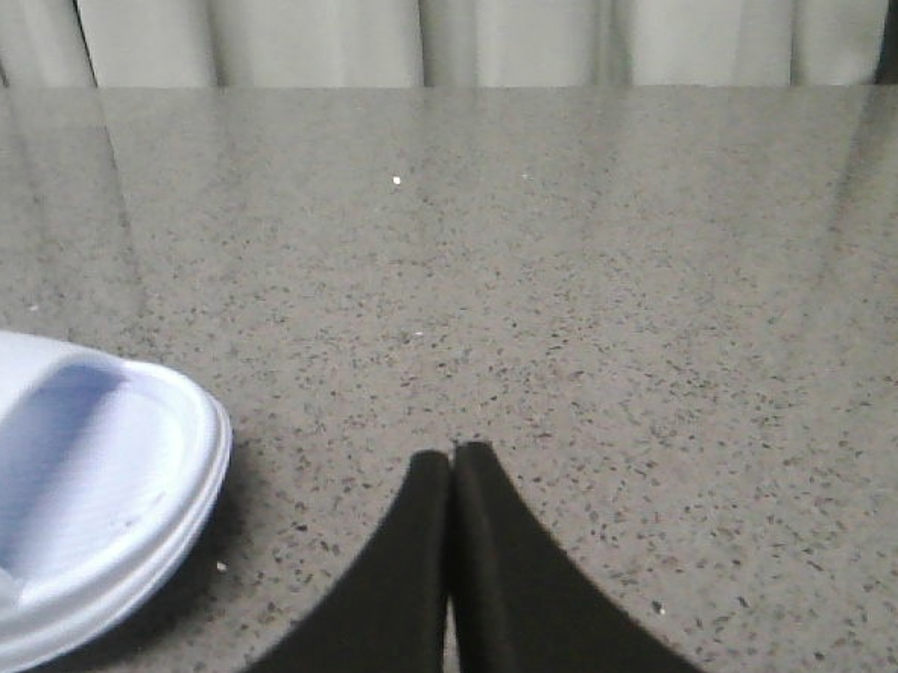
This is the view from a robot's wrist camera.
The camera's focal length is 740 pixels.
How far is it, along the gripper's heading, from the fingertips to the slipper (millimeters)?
78

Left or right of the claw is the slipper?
left

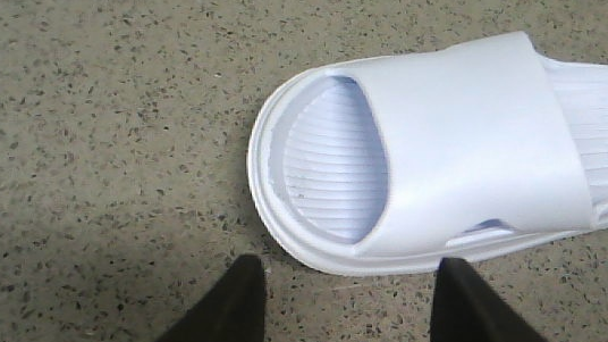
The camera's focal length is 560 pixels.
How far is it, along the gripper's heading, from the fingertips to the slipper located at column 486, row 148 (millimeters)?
105

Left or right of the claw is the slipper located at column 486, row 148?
right

